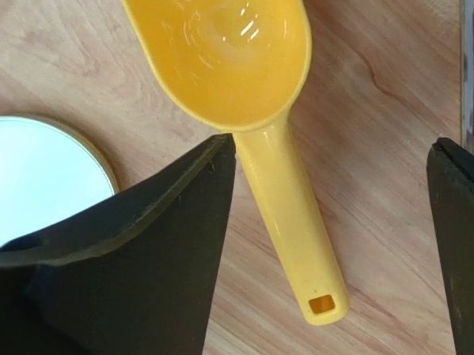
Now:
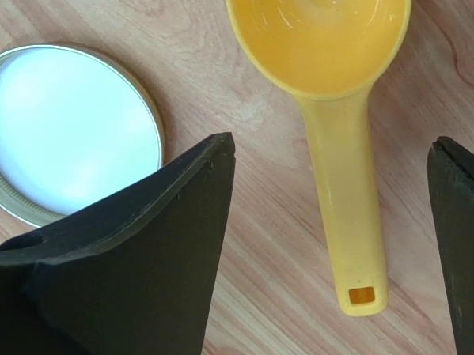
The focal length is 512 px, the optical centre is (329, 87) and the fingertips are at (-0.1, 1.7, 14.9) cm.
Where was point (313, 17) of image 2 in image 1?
[231, 57]
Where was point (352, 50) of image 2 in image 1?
[270, 80]
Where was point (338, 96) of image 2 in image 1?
[260, 124]
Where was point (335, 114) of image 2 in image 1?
[262, 142]
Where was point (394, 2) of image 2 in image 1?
[297, 32]
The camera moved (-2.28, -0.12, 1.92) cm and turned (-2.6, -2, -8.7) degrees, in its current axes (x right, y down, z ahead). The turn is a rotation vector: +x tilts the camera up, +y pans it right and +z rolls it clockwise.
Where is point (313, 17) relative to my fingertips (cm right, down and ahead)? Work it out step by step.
In image 1: (231, 57)
Lens distortion: small
With the camera's turn undone = (231, 57) rotated by (2.6, 2, 8.7) degrees = (256, 21)
Disparity in x = 256 - 313 = -57 px
Pixels from centre = 256 - 329 = -73 px
Depth = (focal length · move right - pixels from centre · move ahead) / disparity = (512 · (-2.28) - (-73) · 1.92) / (-57) = (-1167.36 - (-140.16)) / (-57) = -1027.2 / (-57) = 18.0 cm
Right of the camera = (x - centre x) · depth / focal length = (313 - 329) · 18.0 / 512 = -0.6 cm
Down from the camera = (y - centre y) · depth / focal length = (17 - 87) · 18.0 / 512 = -2.5 cm
From the fingertips = (right, down, depth) - fingertips = (-0.6, -2.5, 18.0) - (-0.1, 1.7, 14.9) = (-0.5, -4.2, 3.1) cm
Between the fingers? no
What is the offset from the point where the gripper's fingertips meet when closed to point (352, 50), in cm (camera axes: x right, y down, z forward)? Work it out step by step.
In image 1: (270, 80)
Lens distortion: small
With the camera's turn undone = (270, 80) rotated by (2.6, 2, 8.7) degrees = (291, 49)
Disparity in x = 291 - 352 = -61 px
Pixels from centre = 291 - 329 = -38 px
Depth = (focal length · move right - pixels from centre · move ahead) / disparity = (512 · (-2.28) - (-38) · 1.92) / (-61) = (-1167.36 - (-72.96)) / (-61) = -1094.4 / (-61) = 17.9 cm
Right of the camera = (x - centre x) · depth / focal length = (352 - 329) · 17.9 / 512 = 0.8 cm
Down from the camera = (y - centre y) · depth / focal length = (50 - 87) · 17.9 / 512 = -1.3 cm
From the fingertips = (right, down, depth) - fingertips = (0.8, -1.3, 17.9) - (-0.1, 1.7, 14.9) = (0.9, -3.0, 3.0) cm
Between the fingers? no
